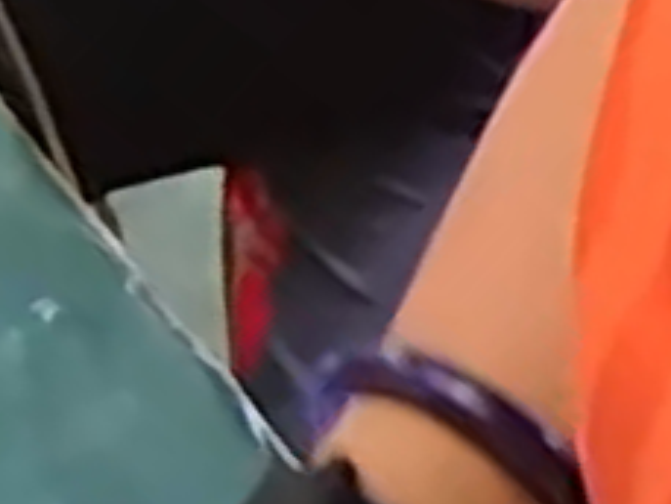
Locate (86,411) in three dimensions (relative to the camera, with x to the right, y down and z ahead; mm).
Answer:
(-79, 51, 618)

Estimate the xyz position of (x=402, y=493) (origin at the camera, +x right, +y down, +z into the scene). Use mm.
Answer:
(11, 40, 322)

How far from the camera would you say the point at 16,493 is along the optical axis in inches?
23.26

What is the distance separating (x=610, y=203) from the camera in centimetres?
23.5

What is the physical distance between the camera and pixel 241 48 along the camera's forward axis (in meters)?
1.176

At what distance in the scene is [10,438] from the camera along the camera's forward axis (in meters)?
0.612

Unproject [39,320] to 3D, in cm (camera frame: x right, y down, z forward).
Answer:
(-9.9, 2.3, 65.7)

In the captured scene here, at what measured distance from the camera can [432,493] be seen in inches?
12.76

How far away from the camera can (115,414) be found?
0.616 metres

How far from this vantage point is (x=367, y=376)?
0.342 meters

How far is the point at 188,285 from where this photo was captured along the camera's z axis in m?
1.492

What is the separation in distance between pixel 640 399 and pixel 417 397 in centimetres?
11.4

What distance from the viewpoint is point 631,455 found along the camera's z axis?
225 millimetres
